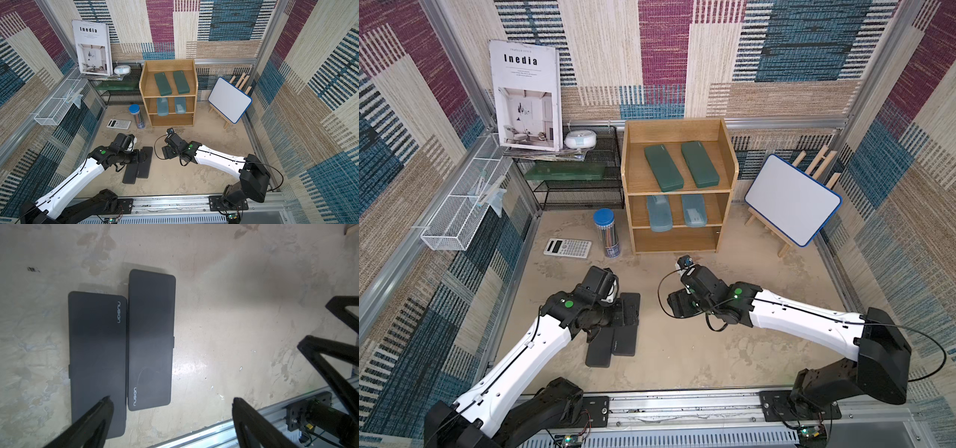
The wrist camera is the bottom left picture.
> The black pencil cases @ 97,350 on the left side of the tool?
Yes.
> what is distance of the black pencil cases @ 97,350 to the camera
16.7 cm.
